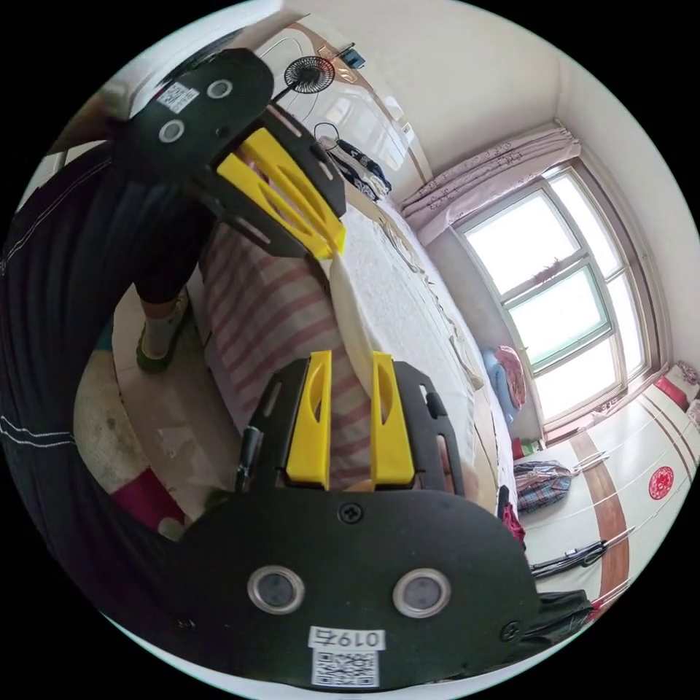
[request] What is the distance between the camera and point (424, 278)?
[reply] 0.99m
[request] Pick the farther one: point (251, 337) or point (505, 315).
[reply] point (505, 315)
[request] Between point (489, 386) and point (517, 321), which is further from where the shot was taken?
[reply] point (517, 321)
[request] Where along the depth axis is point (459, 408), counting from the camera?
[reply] 0.48m
